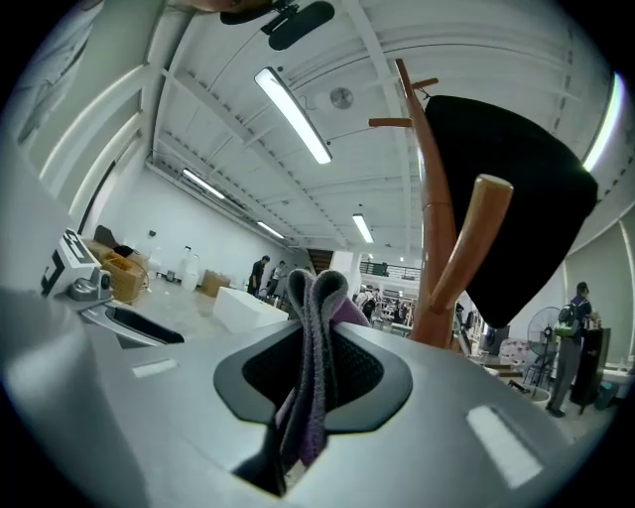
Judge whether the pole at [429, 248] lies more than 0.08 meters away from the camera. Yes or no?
Yes
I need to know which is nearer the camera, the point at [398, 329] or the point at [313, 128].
point at [313, 128]
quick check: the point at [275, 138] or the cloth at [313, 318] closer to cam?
cloth at [313, 318]
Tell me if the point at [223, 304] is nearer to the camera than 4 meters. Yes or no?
Yes
